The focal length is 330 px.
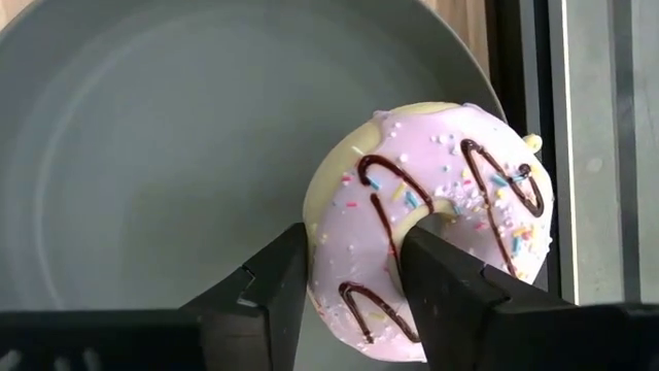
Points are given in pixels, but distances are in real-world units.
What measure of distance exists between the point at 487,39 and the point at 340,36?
0.213 feet

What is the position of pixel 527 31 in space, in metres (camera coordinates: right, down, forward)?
(0.080, -0.061, 0.132)

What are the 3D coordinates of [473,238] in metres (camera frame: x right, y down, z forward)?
(0.043, 0.016, 0.098)

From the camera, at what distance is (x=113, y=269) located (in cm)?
12.6

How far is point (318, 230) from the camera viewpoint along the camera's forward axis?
9.2 cm

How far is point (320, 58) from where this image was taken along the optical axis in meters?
0.133

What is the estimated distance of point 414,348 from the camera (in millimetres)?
99

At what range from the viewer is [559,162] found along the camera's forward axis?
0.140 meters

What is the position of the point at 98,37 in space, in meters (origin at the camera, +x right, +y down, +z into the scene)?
(-0.078, -0.050, 0.112)

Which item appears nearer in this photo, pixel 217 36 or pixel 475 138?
pixel 475 138

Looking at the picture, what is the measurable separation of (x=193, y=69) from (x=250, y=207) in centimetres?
5.7

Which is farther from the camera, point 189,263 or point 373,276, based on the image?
point 189,263

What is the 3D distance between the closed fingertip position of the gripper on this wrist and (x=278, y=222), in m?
0.041

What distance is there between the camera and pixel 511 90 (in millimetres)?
137

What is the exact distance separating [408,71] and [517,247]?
0.076 m

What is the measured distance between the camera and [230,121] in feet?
0.425

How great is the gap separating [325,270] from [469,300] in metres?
0.039

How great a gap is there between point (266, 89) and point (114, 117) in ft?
0.184

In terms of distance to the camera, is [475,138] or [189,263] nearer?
[475,138]

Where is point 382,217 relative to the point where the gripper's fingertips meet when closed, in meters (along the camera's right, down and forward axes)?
(0.004, -0.010, -0.020)

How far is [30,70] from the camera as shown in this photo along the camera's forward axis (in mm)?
105

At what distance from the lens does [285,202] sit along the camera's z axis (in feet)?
0.445

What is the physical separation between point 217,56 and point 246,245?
0.074m

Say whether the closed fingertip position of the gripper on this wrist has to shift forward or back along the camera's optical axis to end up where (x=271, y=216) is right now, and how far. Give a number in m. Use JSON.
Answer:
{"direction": "forward", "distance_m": 0.026}

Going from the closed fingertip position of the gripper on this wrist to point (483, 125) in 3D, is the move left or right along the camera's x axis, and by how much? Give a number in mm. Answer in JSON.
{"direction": "right", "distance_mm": 32}
